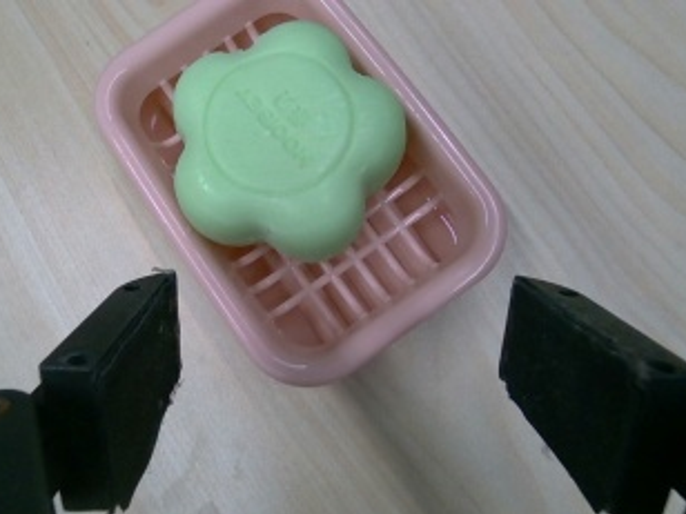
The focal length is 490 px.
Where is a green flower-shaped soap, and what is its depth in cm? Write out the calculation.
Position in the image: (292, 125)
Opposite edges: (185, 141), (404, 141)
Size in pixels = 404 - 185 = 219 px
Real size ≈ 5.7 cm
Distance = focal length * real size / size in pixels = 490 * 5.7 / 219 = 12.8 cm
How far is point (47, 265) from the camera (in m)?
0.176
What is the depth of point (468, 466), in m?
0.157
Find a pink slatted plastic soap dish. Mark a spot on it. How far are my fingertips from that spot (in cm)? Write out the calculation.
Where the fingertips would meet: at (331, 303), depth ≈ 11.2 cm
Pink slatted plastic soap dish: at (315, 314), depth ≈ 15.5 cm
Ahead = object depth - fingertip depth = 15.5 - 11.2 = 4.3 cm
Right of the fingertips ≈ -0.2 cm
Down from the fingertips ≈ 0.7 cm
Total distance = sqrt(ahead^2 + right^2 + down^2) = sqrt(4.3^2 + (-0.2)^2 + 0.7^2) = 4.4 cm
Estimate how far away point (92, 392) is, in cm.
6.4
